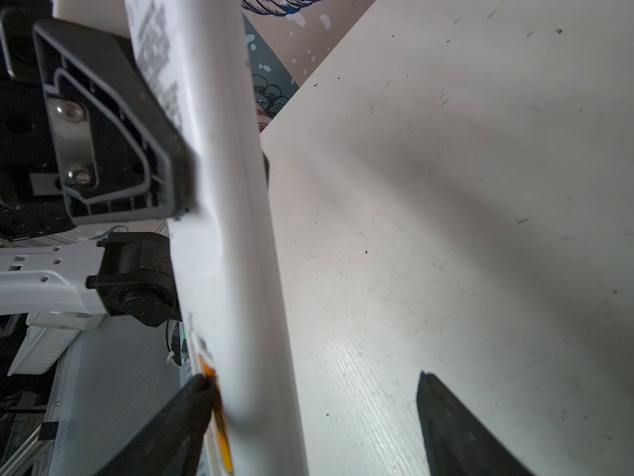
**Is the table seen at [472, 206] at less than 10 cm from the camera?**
nope

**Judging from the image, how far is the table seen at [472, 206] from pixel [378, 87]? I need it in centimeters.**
22.6 cm

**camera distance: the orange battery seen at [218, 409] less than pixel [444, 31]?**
yep

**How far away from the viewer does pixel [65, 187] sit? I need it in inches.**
3.9 in

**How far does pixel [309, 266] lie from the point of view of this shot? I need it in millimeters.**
326 mm

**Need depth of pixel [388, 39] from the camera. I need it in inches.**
15.9 in

